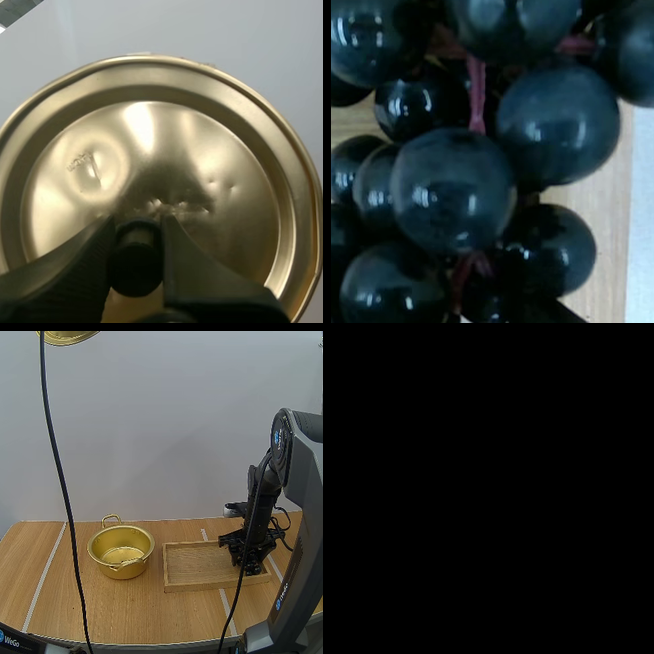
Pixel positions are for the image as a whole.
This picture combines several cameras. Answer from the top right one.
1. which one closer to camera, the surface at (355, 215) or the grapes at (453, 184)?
The grapes at (453, 184).
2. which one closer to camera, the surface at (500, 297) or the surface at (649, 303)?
The surface at (500, 297).
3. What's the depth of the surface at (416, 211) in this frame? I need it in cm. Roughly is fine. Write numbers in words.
Seven centimetres.
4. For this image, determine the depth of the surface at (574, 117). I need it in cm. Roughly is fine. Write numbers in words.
Eight centimetres.
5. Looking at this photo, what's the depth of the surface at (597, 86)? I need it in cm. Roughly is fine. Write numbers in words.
Eight centimetres.
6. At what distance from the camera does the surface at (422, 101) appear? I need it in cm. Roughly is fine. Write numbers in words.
Nine centimetres.
